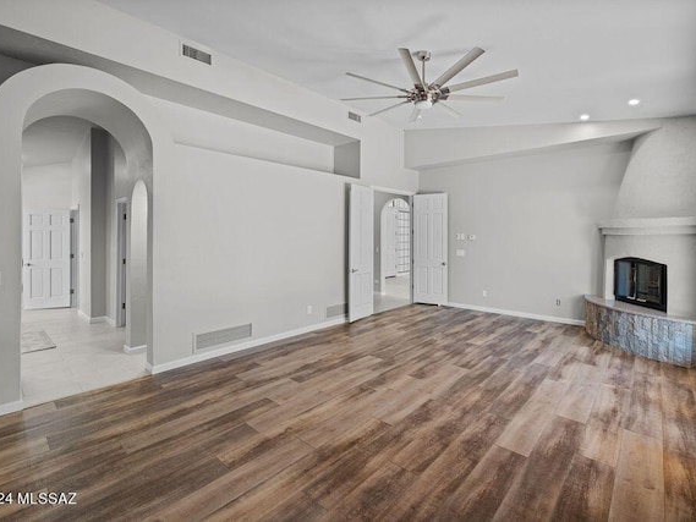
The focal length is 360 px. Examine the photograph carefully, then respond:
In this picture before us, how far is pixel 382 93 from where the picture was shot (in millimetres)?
5084

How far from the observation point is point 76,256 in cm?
792

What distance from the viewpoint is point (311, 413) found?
3031mm

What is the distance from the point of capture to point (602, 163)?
5754 millimetres

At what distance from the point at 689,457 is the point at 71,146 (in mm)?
9567

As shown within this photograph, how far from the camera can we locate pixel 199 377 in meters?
3.84

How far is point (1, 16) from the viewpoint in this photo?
2.93m

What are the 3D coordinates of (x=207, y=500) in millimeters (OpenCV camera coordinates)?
(-773, 1320, 2028)

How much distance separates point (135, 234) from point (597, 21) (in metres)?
5.36

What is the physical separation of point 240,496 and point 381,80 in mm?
4535

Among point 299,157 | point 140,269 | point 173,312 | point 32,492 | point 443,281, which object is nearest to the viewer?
point 32,492

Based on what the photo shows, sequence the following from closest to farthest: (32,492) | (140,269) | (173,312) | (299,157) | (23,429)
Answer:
1. (32,492)
2. (23,429)
3. (173,312)
4. (140,269)
5. (299,157)

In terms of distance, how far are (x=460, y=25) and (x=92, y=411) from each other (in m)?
4.61

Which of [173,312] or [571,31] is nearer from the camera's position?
[571,31]

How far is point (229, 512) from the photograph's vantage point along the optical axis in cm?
193

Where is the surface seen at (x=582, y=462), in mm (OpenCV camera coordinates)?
(1527, 1311, 2337)

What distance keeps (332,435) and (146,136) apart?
3.47 m

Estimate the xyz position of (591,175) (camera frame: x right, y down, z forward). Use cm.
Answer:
(397, -139, 585)

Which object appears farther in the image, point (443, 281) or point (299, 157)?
point (443, 281)

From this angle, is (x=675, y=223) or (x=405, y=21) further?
(x=675, y=223)

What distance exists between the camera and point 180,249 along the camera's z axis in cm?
413

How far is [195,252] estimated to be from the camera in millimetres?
4244

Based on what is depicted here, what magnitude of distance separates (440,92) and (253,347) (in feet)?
12.4
